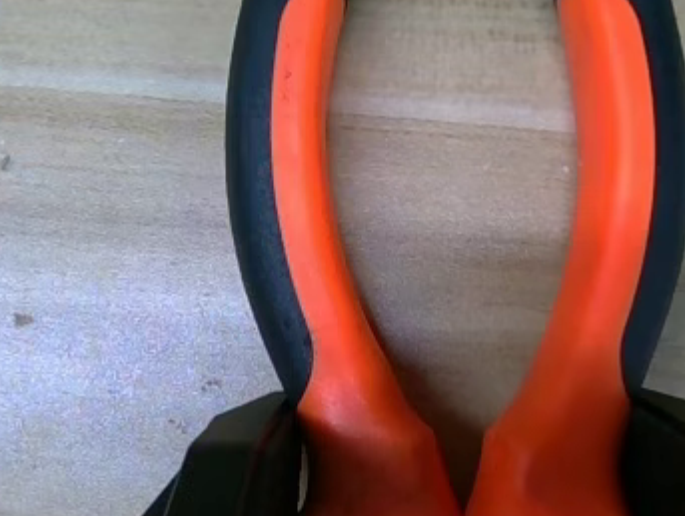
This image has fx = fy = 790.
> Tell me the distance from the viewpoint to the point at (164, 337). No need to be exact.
4 in
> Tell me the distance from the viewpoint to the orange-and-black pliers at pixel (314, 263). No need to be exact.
4 in
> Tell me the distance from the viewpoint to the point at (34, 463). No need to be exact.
4 in
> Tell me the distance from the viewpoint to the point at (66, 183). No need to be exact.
5 in
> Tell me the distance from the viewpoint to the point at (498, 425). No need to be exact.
4 in
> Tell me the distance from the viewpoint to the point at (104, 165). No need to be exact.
5 in
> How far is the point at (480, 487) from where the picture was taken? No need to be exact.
4 in
